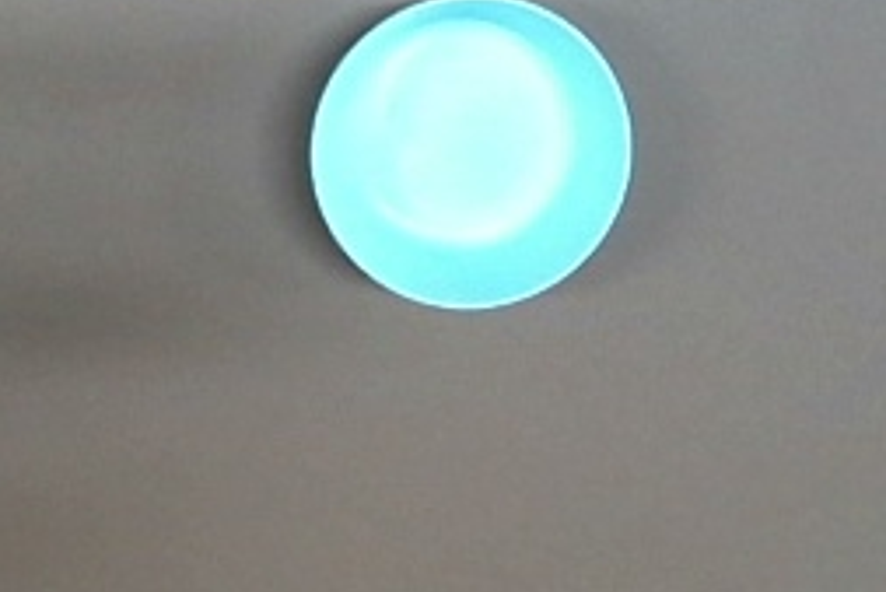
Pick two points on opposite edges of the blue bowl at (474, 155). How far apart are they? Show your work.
Actual size ≈ 12.3 cm
Edge pixels: (309, 152), (635, 152)
Size in the image = 635 - 309 = 326 px
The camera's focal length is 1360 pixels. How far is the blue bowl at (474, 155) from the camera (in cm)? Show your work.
Distance from the camera = focal length · actual size / size in the image = 1360 · 12.3 / 326 = 51.3 cm
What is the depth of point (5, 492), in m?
0.584
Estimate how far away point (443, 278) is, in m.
0.541
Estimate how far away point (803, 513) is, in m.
0.578
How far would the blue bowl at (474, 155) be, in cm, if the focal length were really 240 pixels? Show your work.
Distance from the camera = focal length · actual size / size in the image = 240 · 12.3 / 326 = 9.1 cm
